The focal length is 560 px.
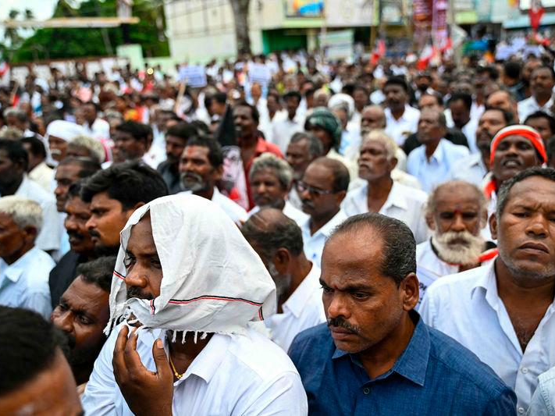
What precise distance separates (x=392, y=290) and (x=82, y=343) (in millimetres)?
1417

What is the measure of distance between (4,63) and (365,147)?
1804 centimetres

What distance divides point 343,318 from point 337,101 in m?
7.17

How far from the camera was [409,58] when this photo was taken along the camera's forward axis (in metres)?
21.6

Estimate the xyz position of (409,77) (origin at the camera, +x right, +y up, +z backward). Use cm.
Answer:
(417, 412, -1761)

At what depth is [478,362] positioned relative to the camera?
1.92m

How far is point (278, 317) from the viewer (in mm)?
2816

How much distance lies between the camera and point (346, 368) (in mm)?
2011

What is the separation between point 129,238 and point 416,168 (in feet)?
15.6

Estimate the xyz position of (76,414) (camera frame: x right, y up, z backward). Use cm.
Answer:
(-40, -41, -111)

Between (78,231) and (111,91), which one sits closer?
(78,231)

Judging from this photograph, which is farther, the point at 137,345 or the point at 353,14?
the point at 353,14

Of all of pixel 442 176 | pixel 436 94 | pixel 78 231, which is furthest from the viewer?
pixel 436 94

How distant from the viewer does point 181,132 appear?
563 centimetres

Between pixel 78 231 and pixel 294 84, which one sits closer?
pixel 78 231

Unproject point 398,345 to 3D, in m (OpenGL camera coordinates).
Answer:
(0.43, -0.48, -1.96)

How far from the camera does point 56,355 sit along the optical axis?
3.61 feet

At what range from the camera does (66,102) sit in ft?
44.1

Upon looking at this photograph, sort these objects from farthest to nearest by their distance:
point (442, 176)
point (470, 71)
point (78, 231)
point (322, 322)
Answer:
point (470, 71) > point (442, 176) > point (78, 231) > point (322, 322)

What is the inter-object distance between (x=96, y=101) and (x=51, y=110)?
21.7ft

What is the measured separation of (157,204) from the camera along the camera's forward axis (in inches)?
71.5

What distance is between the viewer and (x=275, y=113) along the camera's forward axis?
11062mm

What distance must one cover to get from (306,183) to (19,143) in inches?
113
